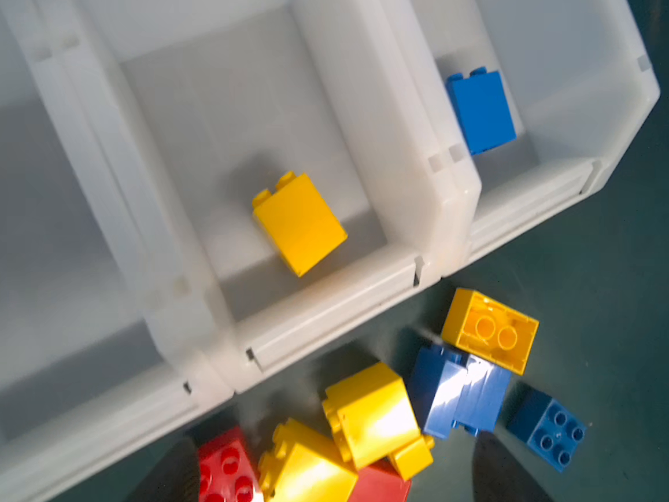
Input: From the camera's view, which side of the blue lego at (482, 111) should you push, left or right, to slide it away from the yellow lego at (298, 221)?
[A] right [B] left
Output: B
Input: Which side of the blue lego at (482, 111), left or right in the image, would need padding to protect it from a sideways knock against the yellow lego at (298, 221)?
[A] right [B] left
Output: B
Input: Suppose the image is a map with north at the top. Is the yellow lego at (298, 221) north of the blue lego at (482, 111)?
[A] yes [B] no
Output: B
